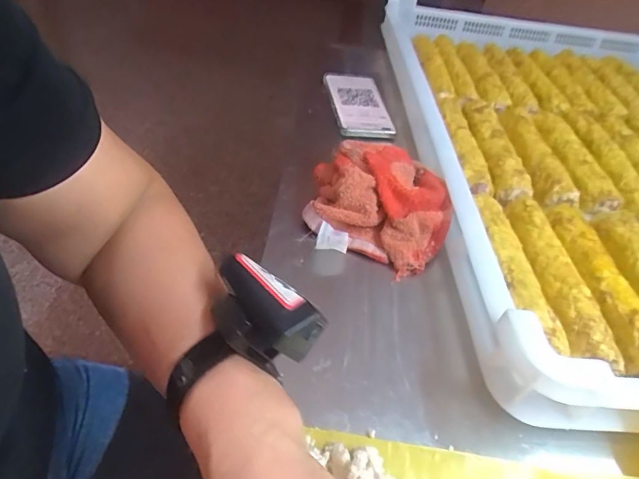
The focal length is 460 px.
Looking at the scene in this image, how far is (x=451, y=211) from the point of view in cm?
44.1

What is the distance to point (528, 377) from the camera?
12.10 inches

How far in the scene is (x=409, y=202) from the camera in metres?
0.448

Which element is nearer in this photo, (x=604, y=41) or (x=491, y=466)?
(x=491, y=466)

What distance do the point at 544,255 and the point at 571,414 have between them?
14.6 cm

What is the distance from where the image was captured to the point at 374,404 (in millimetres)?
335

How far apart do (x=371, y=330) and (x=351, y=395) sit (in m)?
0.064

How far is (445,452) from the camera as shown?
0.317 meters

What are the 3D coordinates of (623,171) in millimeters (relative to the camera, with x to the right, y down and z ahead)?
(353, -79, 536)

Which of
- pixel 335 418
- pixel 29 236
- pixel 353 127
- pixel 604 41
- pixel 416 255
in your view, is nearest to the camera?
pixel 29 236

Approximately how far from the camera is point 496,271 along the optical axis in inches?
15.16

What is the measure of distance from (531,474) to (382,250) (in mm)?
213

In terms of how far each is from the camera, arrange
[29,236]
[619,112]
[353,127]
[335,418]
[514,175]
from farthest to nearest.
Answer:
[619,112]
[353,127]
[514,175]
[335,418]
[29,236]

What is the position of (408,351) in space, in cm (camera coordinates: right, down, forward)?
(7.2, 9.0, 37.0)

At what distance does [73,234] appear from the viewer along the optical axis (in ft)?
0.965

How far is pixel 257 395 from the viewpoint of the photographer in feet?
0.795

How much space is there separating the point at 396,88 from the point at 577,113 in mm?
256

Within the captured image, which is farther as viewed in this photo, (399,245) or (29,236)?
(399,245)

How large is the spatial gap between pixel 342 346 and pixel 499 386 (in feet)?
0.395

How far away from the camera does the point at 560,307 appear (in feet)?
1.253

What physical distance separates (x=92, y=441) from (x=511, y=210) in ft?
1.522

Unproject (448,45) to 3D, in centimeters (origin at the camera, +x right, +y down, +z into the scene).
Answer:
(20.0, -30.0, 71.3)
